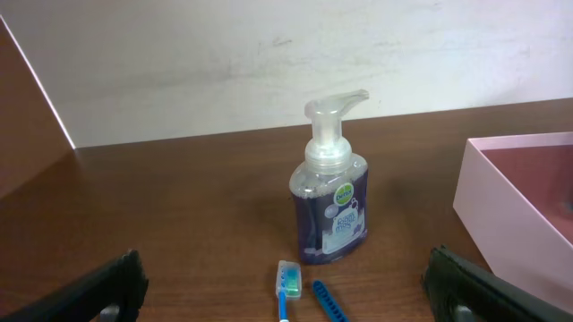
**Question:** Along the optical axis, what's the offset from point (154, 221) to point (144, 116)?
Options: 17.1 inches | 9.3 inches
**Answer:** 9.3 inches

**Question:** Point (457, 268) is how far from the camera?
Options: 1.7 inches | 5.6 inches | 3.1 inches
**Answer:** 3.1 inches

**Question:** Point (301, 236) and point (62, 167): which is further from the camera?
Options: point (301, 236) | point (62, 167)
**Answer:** point (62, 167)

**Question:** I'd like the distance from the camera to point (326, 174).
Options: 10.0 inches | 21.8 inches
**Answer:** 10.0 inches

